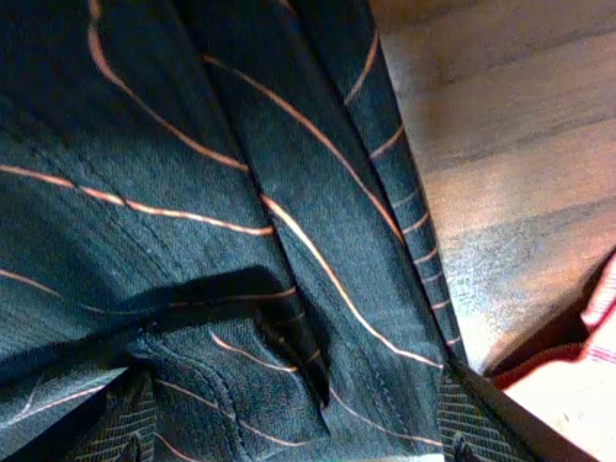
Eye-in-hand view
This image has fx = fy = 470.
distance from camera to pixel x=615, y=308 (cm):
9
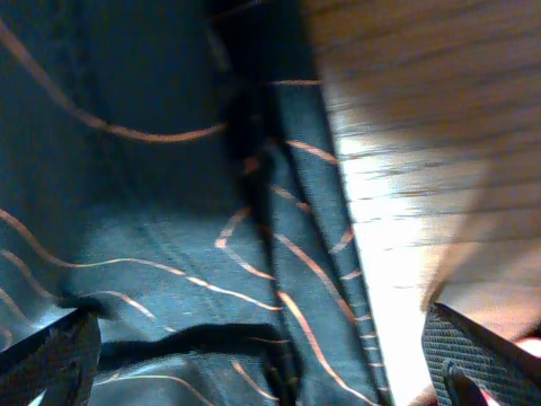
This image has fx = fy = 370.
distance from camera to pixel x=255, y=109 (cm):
7
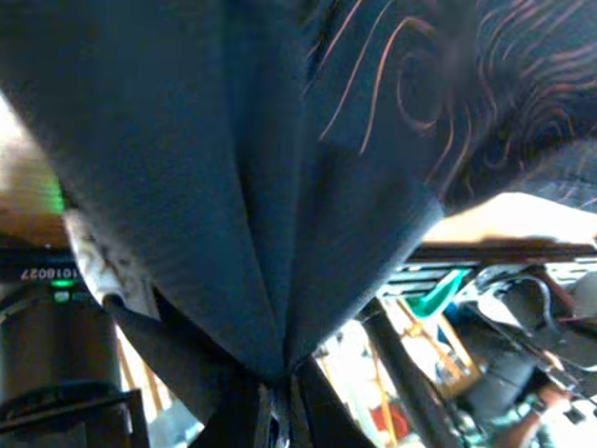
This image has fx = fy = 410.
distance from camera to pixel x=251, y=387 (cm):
7
